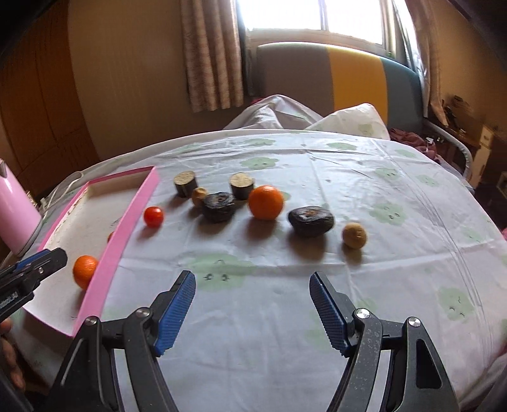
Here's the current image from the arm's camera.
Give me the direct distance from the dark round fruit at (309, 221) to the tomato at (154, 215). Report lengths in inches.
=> Looks like 7.2 in.
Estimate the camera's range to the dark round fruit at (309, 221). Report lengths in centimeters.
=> 18.2 cm from the camera.
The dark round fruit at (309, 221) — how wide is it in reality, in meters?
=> Roughly 0.043 m.
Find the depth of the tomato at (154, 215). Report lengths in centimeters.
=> Its depth is about 22.5 cm.
